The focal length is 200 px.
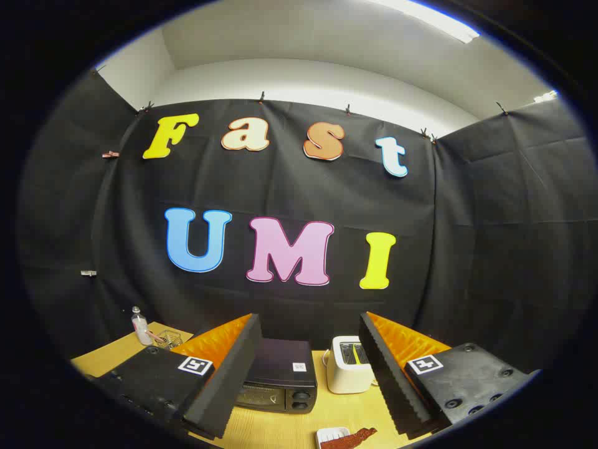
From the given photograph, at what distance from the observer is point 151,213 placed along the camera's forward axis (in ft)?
2.611

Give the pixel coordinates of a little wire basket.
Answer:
[170, 338]

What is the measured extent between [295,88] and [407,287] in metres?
1.478

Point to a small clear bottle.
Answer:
(141, 327)

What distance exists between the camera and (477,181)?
74.6 cm

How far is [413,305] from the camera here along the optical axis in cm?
86.3

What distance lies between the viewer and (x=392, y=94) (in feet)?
3.619

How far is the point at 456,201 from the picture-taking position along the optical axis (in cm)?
85.8

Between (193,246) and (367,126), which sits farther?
(367,126)

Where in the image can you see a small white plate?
[329,434]

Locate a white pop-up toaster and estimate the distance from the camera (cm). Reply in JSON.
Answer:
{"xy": [349, 364], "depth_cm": 39.5}

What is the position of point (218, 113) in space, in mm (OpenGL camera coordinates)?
(-450, 708, -907)

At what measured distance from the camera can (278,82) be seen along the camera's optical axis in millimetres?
1020

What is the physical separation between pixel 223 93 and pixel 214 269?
1180mm

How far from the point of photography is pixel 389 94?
1.100m

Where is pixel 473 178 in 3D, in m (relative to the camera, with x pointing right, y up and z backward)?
(0.930, 0.305, -0.773)

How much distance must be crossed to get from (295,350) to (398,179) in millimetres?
989

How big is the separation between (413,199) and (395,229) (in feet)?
0.759

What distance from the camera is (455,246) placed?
0.824 meters

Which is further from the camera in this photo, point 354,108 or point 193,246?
point 354,108

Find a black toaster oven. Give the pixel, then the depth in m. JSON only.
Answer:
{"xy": [281, 384], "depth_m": 0.277}

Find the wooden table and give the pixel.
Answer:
(285,426)
